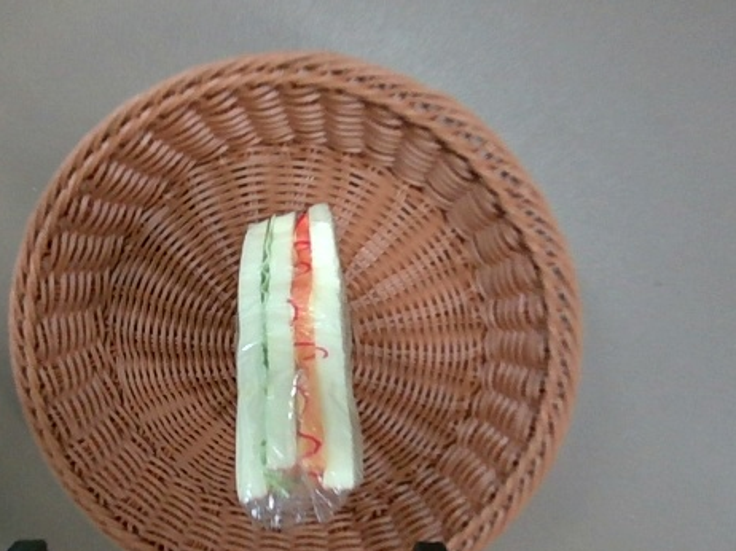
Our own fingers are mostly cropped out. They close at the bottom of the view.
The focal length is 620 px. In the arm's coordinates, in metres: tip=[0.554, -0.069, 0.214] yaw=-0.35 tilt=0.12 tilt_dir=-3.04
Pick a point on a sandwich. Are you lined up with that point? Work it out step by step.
Sandwich: at (295, 362)
Where the gripper would land: (276, 427)
Offset right in the picture ~ 0.007 m
Offset up in the picture ~ 0.023 m
Picture right, in the arm's axes = (cos(yaw), sin(yaw)) = (cos(-0.35), sin(-0.35)) = (0.939, -0.343)
Picture up, in the arm's axes = (-sin(yaw), cos(yaw)) = (0.343, 0.939)
Move = offset right * picture right + offset up * picture up = 0.007 * (0.939, -0.343) + 0.023 * (0.343, 0.939) = (0.014, 0.019) m
New position = tip + move = (0.554, -0.069) + (0.014, 0.019) = (0.568, -0.050) m
Distance to move = sqrt(0.014**2 + 0.019**2) = 0.024 m
Lined up (within 0.02 m)? 0.024 >= 0.02, so no
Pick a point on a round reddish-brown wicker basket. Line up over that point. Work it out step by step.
Round reddish-brown wicker basket: at (110, 296)
Where the gripper would land: (276, 427)
Offset right in the picture ~ -0.110 m
Offset up in the picture ~ 0.040 m
Picture right, in the arm's axes = (cos(yaw), sin(yaw)) = (cos(-0.35), sin(-0.35)) = (0.939, -0.343)
Picture up, in the arm's axes = (-sin(yaw), cos(yaw)) = (0.343, 0.939)
Move = offset right * picture right + offset up * picture up = -0.110 * (0.939, -0.343) + 0.040 * (0.343, 0.939) = (-0.090, 0.075) m
New position = tip + move = (0.554, -0.069) + (-0.090, 0.075) = (0.464, 0.006) m
Distance to move = sqrt((-0.090)**2 + 0.075**2) = 0.117 m
Already lined up (within 0.02 m)? 0.117 >= 0.02, so no
